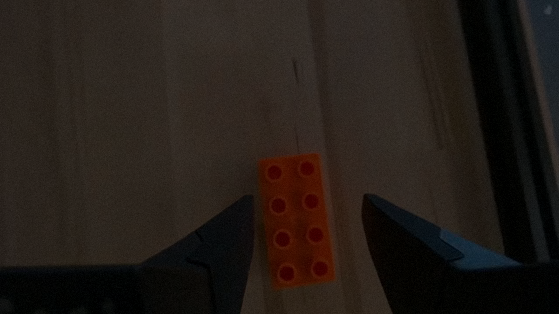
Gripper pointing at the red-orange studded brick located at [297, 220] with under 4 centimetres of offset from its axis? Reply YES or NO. YES
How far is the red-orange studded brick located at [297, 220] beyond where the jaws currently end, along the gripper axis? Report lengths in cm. 2.2 centimetres
